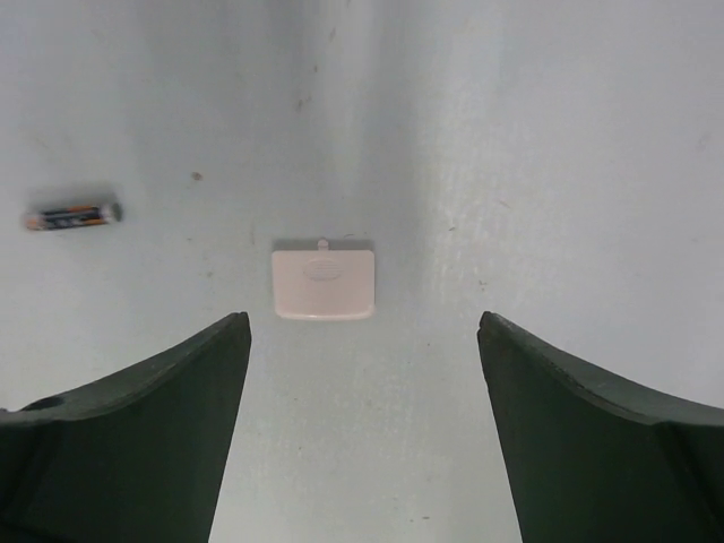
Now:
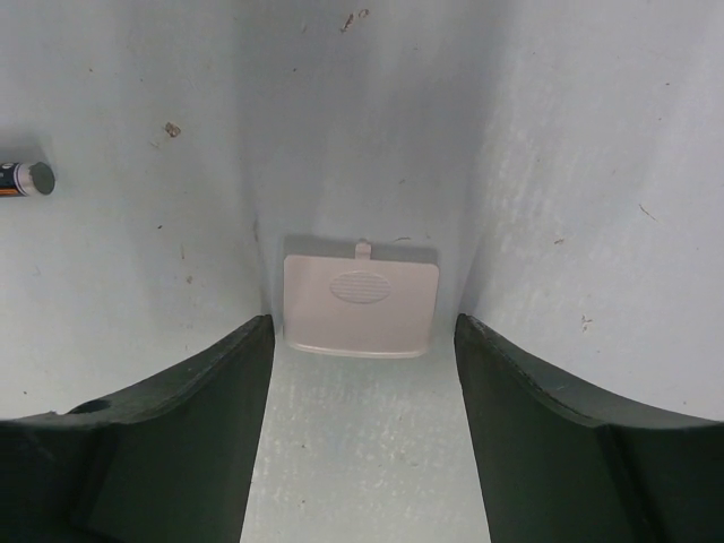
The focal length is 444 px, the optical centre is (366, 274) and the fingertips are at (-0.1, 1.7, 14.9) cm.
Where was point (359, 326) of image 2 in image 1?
[325, 298]
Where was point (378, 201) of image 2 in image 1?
[330, 211]
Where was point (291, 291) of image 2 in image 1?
[277, 276]
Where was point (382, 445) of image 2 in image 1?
[354, 393]
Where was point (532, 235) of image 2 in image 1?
[433, 226]
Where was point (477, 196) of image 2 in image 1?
[393, 202]
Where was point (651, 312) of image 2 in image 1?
[526, 275]
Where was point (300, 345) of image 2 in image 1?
[285, 314]
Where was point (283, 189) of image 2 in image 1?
[269, 208]
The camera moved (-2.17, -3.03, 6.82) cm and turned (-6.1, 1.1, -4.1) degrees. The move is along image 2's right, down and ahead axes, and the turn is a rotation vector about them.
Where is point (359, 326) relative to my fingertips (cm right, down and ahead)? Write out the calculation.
Match in image 1: (325, 298)
Lens distortion: small
Without the rotation = (325, 298) rotated by (6.1, -1.1, 4.1) degrees = (316, 247)
Shift in y = 247 - 326 = -79 px
Pixels from centre = 247 - 274 = -27 px
Depth = (focal length · move down - pixels from centre · move ahead) / shift = (444 · (-3.03) - (-27) · 6.82) / (-79) = (-1345.32 - (-184.14)) / (-79) = -1161.18 / (-79) = 14.7 cm
Right of the camera = (x - centre x) · depth / focal length = (359 - 366) · 14.7 / 444 = -0.2 cm
Down from the camera = (y - centre y) · depth / focal length = (326 - 274) · 14.7 / 444 = 1.7 cm
Offset = (right, down, depth) - fingertips = (-0.2, 1.7, 14.7) - (-0.1, 1.7, 14.9) = (-0.1, 0.0, -0.2) cm
Would closing now pinch that exact spot? yes
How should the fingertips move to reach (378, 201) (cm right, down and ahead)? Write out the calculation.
Match in image 1: (330, 211)
Lens distortion: small
Without the rotation = (330, 211) rotated by (6.1, -1.1, 4.1) degrees = (327, 159)
Shift in x = 327 - 378 = -51 px
Pixels from centre = 327 - 366 = -39 px
Depth = (focal length · move right - pixels from centre · move ahead) / shift = (444 · (-2.17) - (-39) · 6.82) / (-51) = (-963.48 - (-265.98)) / (-51) = -697.5 / (-51) = 13.7 cm
Right of the camera = (x - centre x) · depth / focal length = (378 - 366) · 13.7 / 444 = 0.4 cm
Down from the camera = (y - centre y) · depth / focal length = (201 - 274) · 13.7 / 444 = -2.3 cm
Offset = (right, down, depth) - fingertips = (0.4, -2.3, 13.7) - (-0.1, 1.7, 14.9) = (0.5, -4.0, -1.2) cm
Would closing now pinch that exact spot? no
